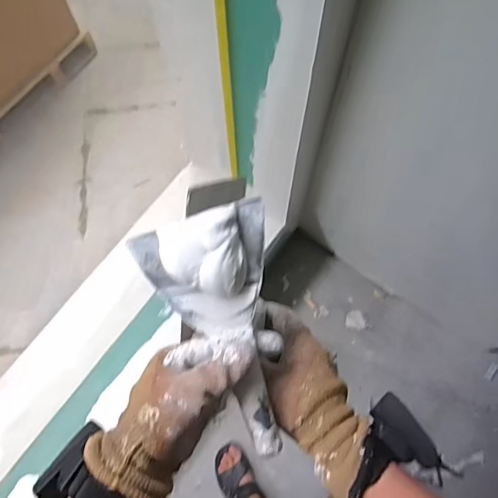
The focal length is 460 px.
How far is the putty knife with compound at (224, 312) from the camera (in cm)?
38.8
